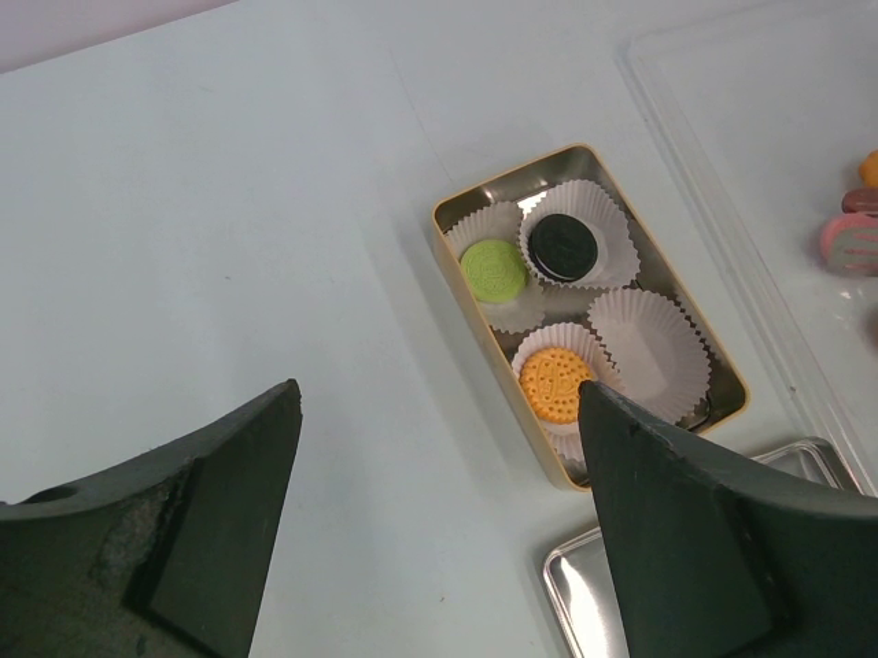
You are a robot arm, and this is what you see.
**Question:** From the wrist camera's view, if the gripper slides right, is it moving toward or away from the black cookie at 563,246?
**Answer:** Toward.

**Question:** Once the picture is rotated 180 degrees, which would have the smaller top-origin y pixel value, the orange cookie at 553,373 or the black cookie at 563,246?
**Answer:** The orange cookie.

